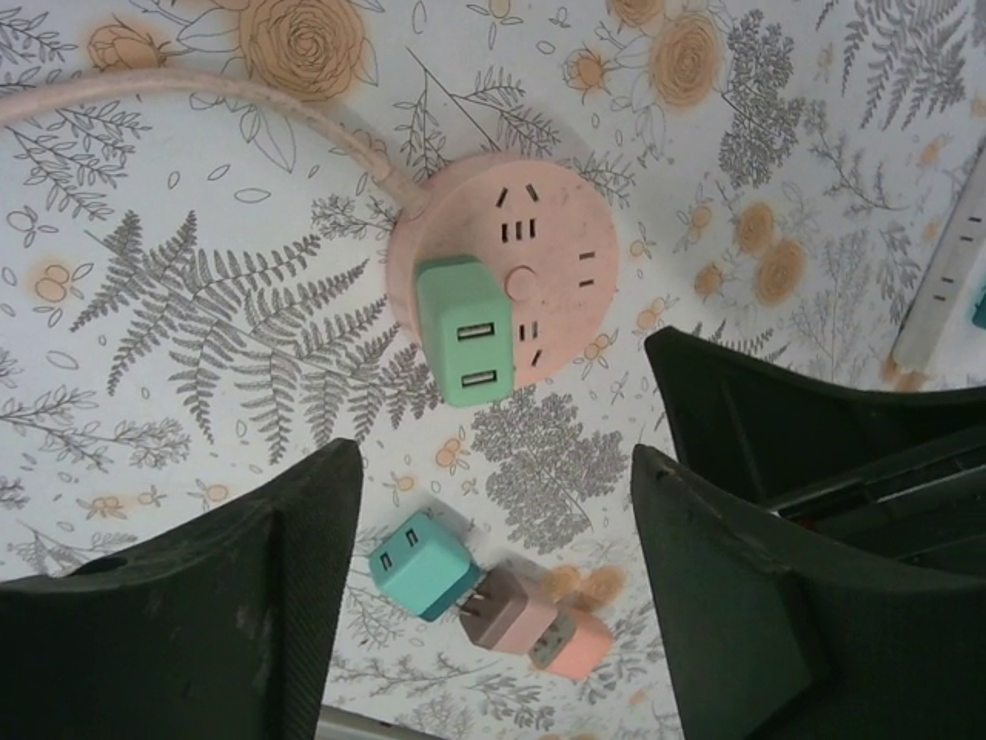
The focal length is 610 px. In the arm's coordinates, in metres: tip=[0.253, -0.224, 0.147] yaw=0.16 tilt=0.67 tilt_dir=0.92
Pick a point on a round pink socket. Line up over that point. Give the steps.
Round pink socket: at (526, 216)
Where the gripper would land: (336, 302)
Error right in the image ≈ 0.071 m
Error up in the image ≈ 0.035 m
Image right, in the arm's axes = (cos(yaw), sin(yaw)) = (cos(0.16), sin(0.16)) = (0.987, 0.159)
Image up, in the arm's axes = (-sin(yaw), cos(yaw)) = (-0.159, 0.987)
Move = error right × image right + error up × image up = 0.071 × (0.987, 0.159) + 0.035 × (-0.159, 0.987) = (0.065, 0.046) m
New position = tip + move = (0.253, -0.224) + (0.065, 0.046) = (0.318, -0.178) m
Length of the move = √(0.065² + 0.046²) = 0.080 m
Lined up already (within 0.02 m)? 0.080 ≥ 0.02, so no
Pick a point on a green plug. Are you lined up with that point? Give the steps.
Green plug: at (464, 307)
Where the gripper would land: (336, 302)
Error right in the image ≈ 0.020 m
Error up in the image ≈ 0.018 m
Image right, in the arm's axes = (cos(yaw), sin(yaw)) = (cos(0.16), sin(0.16)) = (0.987, 0.159)
Image up, in the arm's axes = (-sin(yaw), cos(yaw)) = (-0.159, 0.987)
Move = error right × image right + error up × image up = 0.020 × (0.987, 0.159) + 0.018 × (-0.159, 0.987) = (0.017, 0.021) m
New position = tip + move = (0.253, -0.224) + (0.017, 0.021) = (0.270, -0.203) m
Length of the move = √(0.017² + 0.021²) = 0.027 m
Lined up (within 0.02 m)? 0.027 ≥ 0.02, so no
